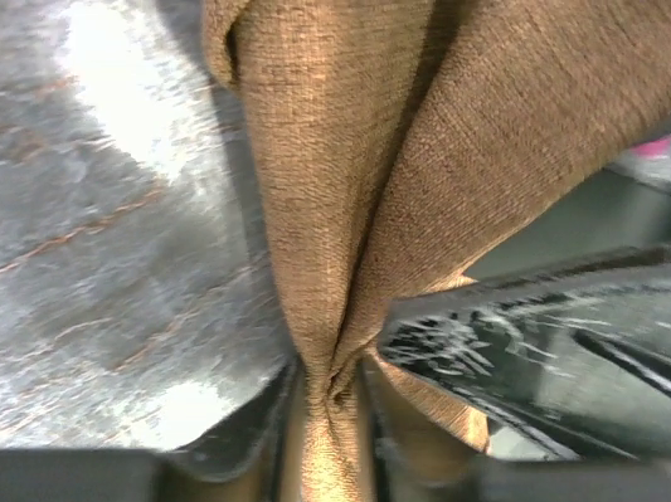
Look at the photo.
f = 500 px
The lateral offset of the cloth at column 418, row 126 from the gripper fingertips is 2.1cm right.
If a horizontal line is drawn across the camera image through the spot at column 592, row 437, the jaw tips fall above it.
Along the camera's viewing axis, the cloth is 11.4cm out.
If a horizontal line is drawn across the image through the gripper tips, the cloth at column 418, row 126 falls above it.
